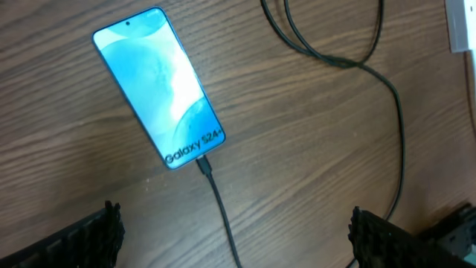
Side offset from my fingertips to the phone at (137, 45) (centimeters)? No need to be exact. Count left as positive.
+10
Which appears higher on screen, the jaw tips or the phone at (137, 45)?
the phone at (137, 45)
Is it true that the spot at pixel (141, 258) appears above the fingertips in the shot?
no
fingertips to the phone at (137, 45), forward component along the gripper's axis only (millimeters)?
182
